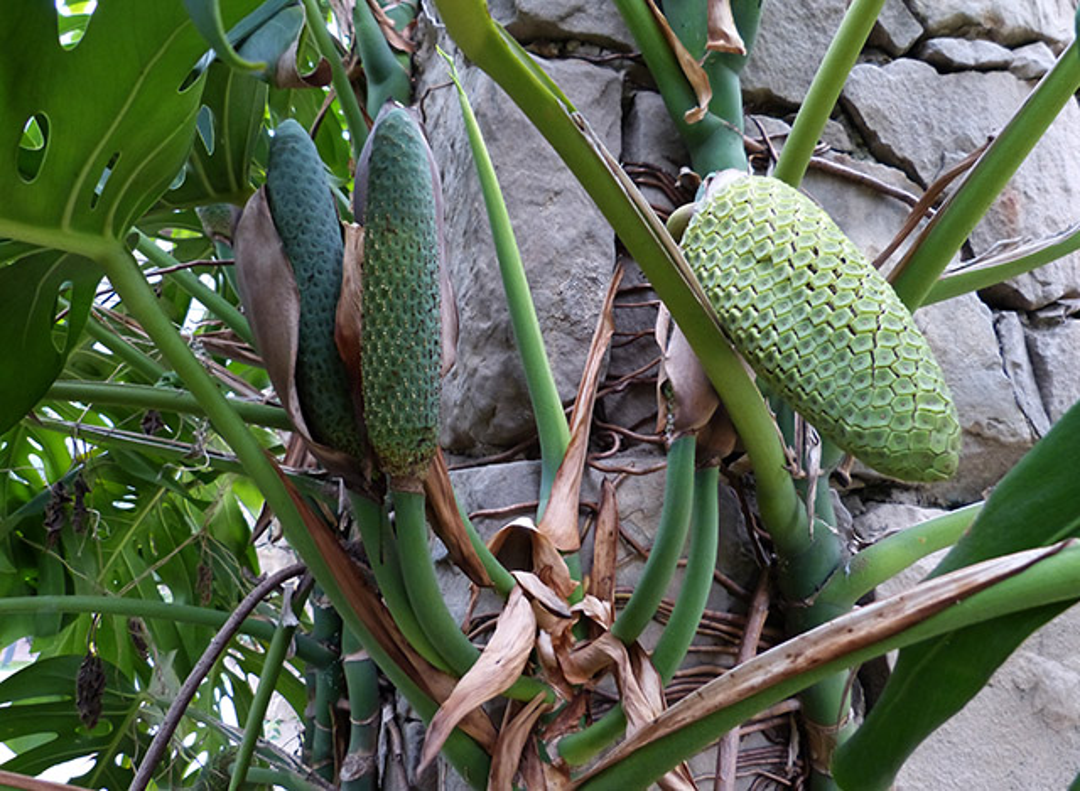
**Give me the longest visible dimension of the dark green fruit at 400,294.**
Estimated 22.7 centimeters.

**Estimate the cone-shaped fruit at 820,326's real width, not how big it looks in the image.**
That'd be about 9.0 centimeters.

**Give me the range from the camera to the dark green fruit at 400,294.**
It's about 92.8 centimeters away.

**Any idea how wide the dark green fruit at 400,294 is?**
Looks like 4.5 centimeters.

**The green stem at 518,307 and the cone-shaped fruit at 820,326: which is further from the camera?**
The green stem is further.

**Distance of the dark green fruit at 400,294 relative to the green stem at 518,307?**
Straight line: 18.6 centimeters.

